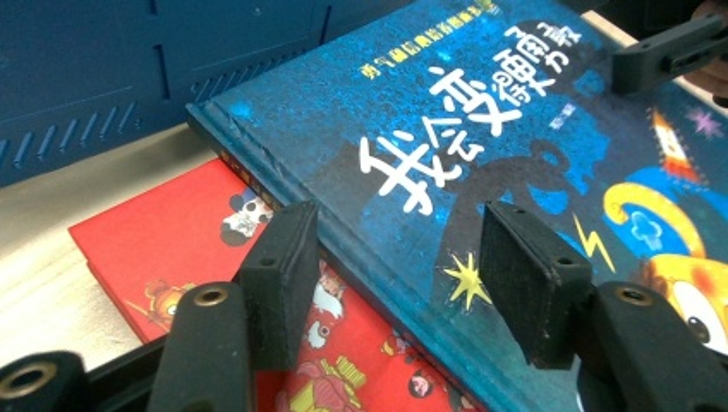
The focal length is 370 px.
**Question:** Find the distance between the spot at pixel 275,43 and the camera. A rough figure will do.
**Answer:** about 7 inches

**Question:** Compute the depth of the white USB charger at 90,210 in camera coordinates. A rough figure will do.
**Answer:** white USB charger not found

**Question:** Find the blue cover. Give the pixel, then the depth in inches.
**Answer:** 479,129, 6 inches

